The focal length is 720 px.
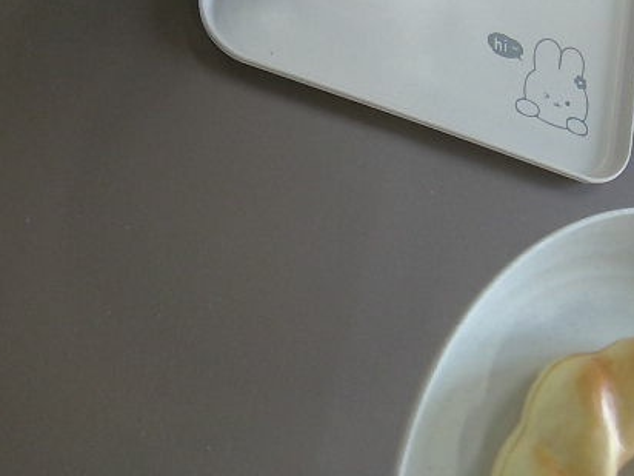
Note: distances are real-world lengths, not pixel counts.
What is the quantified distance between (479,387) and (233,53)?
0.286 m

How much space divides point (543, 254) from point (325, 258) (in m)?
0.240

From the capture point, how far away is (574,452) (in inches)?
6.54

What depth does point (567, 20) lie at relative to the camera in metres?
0.502

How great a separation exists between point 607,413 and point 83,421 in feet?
0.889

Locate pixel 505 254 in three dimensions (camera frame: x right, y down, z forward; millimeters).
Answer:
(121, 11, 456)

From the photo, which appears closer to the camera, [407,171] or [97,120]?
[97,120]

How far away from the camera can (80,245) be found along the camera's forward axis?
374 millimetres

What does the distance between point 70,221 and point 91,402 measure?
0.093m

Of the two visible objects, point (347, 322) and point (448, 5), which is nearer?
point (347, 322)

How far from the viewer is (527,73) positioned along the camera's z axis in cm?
48.3

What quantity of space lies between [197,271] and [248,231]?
3.6 centimetres

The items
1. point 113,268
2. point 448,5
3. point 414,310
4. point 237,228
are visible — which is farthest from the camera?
point 448,5

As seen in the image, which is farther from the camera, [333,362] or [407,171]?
[407,171]

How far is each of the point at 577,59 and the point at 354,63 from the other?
173mm

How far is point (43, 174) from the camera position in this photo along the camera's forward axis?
1.226ft

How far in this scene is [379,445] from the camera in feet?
1.340

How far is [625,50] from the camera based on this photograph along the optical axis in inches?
20.27

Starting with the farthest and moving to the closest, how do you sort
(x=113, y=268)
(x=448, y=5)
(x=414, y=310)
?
(x=448, y=5) > (x=414, y=310) > (x=113, y=268)

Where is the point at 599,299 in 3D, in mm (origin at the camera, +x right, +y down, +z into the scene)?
(77, 17, 192)

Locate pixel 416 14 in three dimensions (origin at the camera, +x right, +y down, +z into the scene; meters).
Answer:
(0.065, -0.145, 0.462)

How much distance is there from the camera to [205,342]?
386 millimetres

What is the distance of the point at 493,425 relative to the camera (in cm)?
17.5
